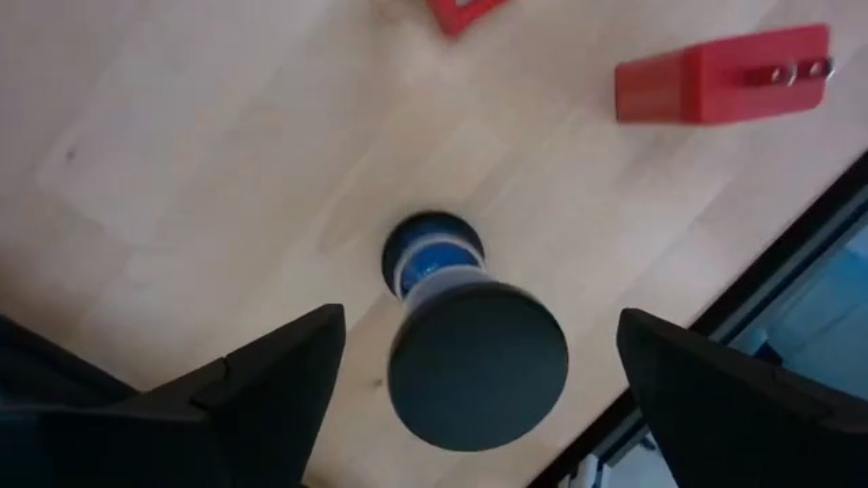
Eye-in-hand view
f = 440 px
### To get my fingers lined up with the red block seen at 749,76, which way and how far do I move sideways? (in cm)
Right by 9.2 cm.

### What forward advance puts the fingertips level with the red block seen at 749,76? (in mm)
57 mm.

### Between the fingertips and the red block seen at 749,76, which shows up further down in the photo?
The fingertips.

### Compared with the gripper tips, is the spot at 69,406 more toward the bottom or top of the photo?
Bottom.

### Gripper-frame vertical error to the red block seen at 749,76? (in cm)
Up by 6.0 cm.

